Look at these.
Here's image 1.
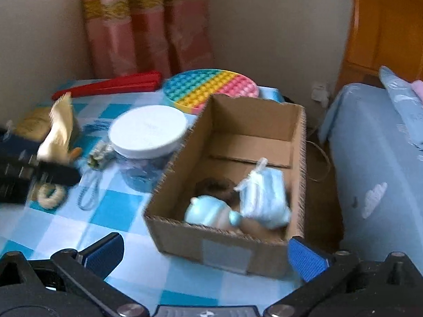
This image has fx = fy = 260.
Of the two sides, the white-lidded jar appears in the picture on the left.
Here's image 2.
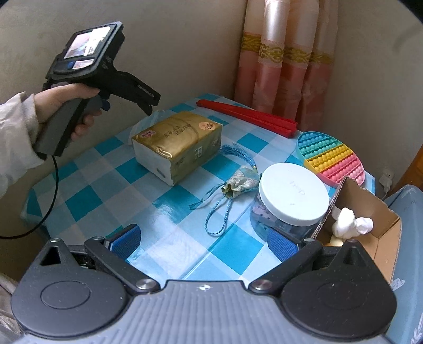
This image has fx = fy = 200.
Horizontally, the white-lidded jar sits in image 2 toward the right.
